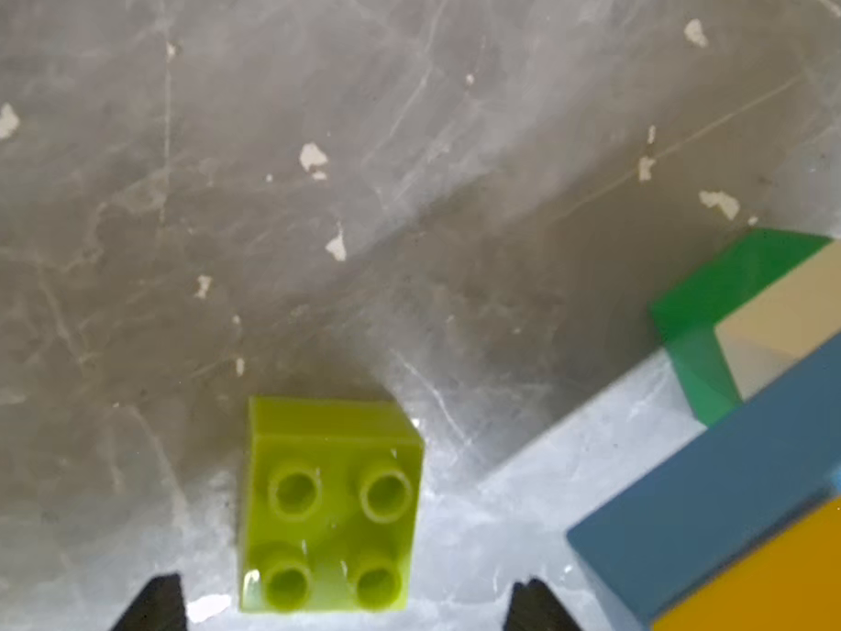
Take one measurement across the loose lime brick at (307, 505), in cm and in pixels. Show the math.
Real size ≈ 3.1 cm
Edges: (242, 504), (417, 509)
Size in the image = sqrt((417 - 242)^2 + (509 - 504)^2) = 175 px
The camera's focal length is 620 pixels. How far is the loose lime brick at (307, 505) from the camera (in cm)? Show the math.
Distance from the camera = focal length * real size / size in the image = 620 * 3.1 / 175 = 11.0 cm
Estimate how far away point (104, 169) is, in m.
0.113
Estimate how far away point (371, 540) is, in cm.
11.1
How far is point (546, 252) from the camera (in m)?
0.132
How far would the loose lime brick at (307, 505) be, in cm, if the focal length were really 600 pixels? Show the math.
Distance from the camera = focal length * real size / size in the image = 600 * 3.1 / 175 = 10.6 cm
